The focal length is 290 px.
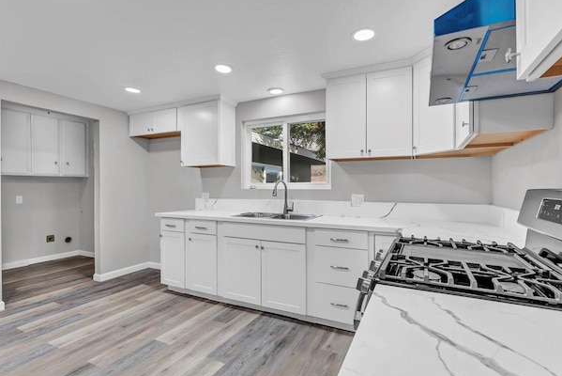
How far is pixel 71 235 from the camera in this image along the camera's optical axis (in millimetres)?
5003

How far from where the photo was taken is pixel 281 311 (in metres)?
2.62

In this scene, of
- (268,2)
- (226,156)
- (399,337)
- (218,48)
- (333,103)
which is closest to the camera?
(399,337)

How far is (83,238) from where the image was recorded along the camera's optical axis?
5.05m

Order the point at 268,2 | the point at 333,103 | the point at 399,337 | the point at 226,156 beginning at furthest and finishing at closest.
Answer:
the point at 226,156, the point at 333,103, the point at 268,2, the point at 399,337

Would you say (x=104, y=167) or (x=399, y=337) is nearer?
(x=399, y=337)

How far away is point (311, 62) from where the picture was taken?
2471 millimetres

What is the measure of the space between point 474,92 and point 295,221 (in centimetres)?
158

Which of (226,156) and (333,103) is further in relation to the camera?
(226,156)

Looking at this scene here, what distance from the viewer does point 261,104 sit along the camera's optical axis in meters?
3.46

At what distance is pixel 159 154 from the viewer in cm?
426

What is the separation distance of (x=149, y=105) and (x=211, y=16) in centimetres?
234

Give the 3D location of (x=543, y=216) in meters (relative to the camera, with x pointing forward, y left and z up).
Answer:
(1.17, -1.09, -0.12)

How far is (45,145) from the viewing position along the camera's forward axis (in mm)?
4198

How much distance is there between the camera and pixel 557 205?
1092 mm

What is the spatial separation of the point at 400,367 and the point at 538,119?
56.8 inches

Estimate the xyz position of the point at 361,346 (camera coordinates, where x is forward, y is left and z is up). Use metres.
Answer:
(0.52, -0.15, -0.29)

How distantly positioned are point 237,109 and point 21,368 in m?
3.01

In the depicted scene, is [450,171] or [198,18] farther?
[450,171]

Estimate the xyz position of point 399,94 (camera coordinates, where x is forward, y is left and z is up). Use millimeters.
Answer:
(2453, -1019, 803)

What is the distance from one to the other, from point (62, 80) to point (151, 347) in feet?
8.72

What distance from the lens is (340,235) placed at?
2336mm

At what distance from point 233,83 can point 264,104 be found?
1.88 ft
